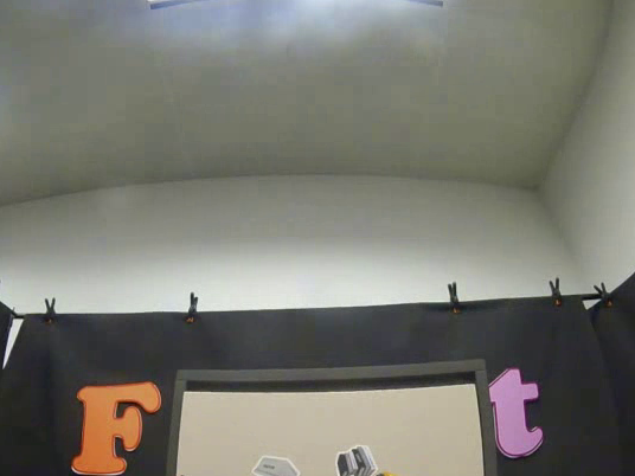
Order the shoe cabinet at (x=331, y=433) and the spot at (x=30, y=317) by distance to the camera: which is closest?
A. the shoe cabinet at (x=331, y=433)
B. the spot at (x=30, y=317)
A
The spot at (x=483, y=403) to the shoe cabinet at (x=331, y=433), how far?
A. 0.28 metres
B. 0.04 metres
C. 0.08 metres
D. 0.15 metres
D
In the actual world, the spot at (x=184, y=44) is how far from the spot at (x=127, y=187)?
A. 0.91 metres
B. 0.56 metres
A
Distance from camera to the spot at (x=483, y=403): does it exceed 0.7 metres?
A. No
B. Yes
A
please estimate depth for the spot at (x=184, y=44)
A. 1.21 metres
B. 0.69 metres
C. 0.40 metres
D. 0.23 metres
A
